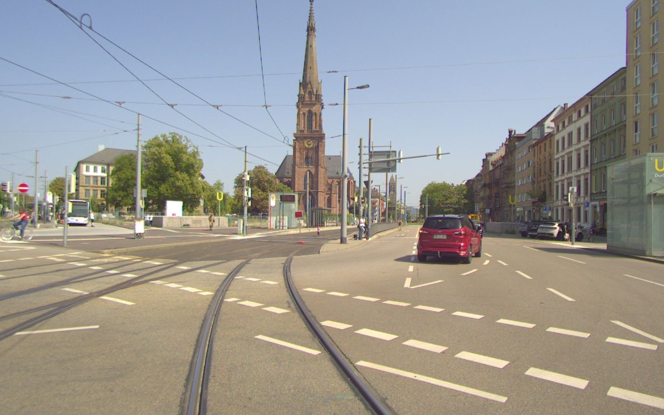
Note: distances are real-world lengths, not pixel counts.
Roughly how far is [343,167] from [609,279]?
14.9 meters

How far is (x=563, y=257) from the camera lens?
1477 centimetres

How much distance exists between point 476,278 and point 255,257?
7.07m

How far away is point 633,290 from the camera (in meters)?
8.29

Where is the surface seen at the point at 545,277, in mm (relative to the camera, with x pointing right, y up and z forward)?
(4981, -1568, 9799)

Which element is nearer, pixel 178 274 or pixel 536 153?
pixel 178 274

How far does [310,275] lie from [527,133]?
8123cm

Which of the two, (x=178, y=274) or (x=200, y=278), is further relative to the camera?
(x=178, y=274)

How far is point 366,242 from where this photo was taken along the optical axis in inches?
827

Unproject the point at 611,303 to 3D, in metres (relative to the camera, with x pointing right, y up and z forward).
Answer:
(4.52, -1.49, 6.81)

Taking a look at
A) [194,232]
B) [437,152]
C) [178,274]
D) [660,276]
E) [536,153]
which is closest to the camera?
[178,274]

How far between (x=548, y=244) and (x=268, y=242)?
45.7ft

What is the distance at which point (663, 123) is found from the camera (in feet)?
121

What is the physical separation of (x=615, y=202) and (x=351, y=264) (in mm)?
15517

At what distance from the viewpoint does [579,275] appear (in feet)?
34.2

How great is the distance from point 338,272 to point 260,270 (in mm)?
2004

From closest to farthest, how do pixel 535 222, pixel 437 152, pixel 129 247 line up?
pixel 129 247
pixel 437 152
pixel 535 222

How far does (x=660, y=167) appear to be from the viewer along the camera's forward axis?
17.9 metres

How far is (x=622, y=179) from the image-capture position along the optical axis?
19.6 m

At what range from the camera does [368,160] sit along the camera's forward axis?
30.1m

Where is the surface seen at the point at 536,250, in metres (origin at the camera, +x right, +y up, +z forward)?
(8.47, -1.71, 17.40)

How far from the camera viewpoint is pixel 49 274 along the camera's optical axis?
9113mm

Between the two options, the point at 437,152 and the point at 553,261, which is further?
the point at 437,152
